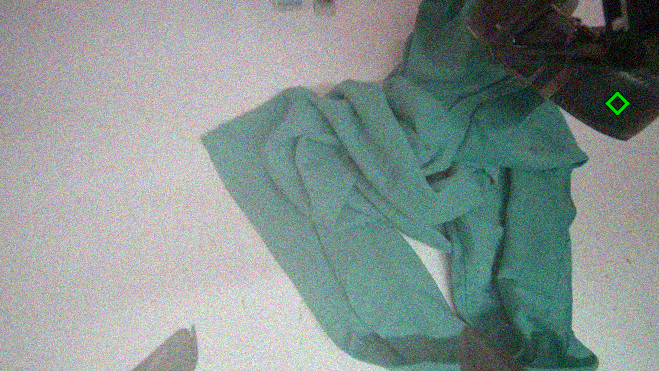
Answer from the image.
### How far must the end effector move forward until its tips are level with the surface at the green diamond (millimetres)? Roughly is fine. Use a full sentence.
Depth-wise, along the approach, the surface at the green diamond lies in front of the fingers by 107 mm.

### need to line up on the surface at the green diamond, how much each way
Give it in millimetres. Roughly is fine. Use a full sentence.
Before approaching the surface at the green diamond, the arm must first move 177 mm to the right and 58 mm up.

